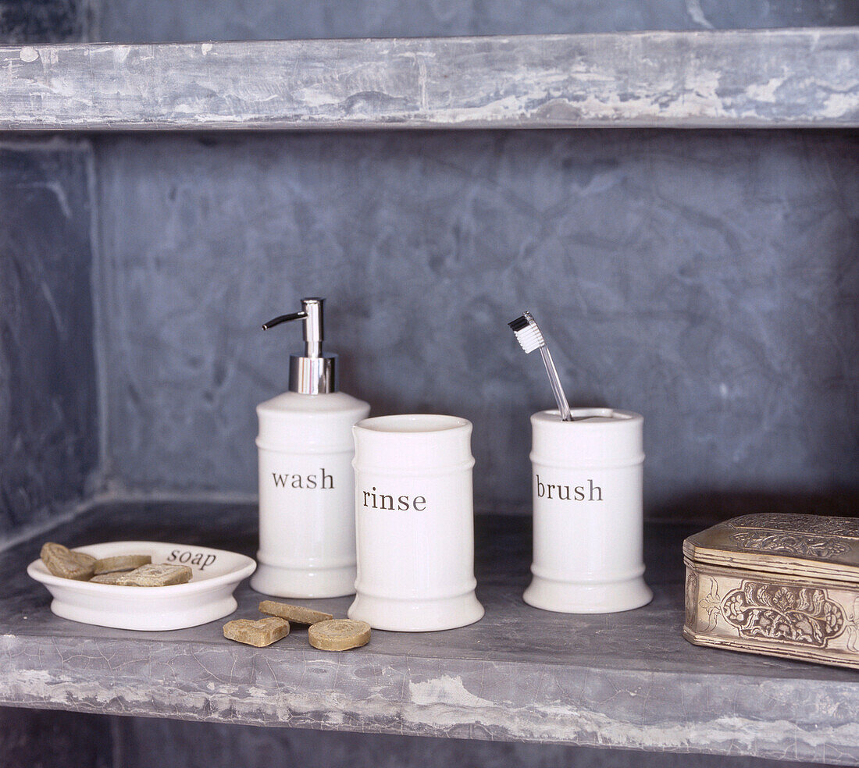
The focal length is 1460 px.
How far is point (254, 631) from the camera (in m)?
0.780
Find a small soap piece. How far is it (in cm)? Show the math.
Pixel: (293, 613)
Edge pixels: (259, 606), (333, 618)
Size in the image = √((333 - 259)² + (618 - 606)²) = 75 px
Physical size ≈ 4.1 cm
Depth = focal length · physical size / size in the image = 1460 · 4.1 / 75 = 79.8 cm
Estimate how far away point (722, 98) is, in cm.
72.8
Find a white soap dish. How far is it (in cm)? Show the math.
Pixel: (151, 600)
Edge pixels: (52, 595), (254, 570)
Size in the image = √((254 - 52)² + (595 - 570)²) = 204 px
Physical size ≈ 11.3 cm
Depth = focal length · physical size / size in the image = 1460 · 11.3 / 204 = 80.9 cm
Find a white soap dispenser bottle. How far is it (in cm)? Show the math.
Pixel: (308, 474)
Edge pixels: (305, 597), (312, 299)
Size in the image = √((312 - 305)² + (597 - 299)²) = 298 px
Physical size ≈ 17.7 cm
Depth = focal length · physical size / size in the image = 1460 · 17.7 / 298 = 86.7 cm
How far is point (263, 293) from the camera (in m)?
1.066
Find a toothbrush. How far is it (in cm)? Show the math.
Pixel: (539, 343)
Edge pixels: (521, 317), (572, 420)
Size in the image = √((572 - 521)² + (420 - 317)²) = 115 px
Physical size ≈ 6.7 cm
Depth = focal length · physical size / size in the image = 1460 · 6.7 / 115 = 85.1 cm
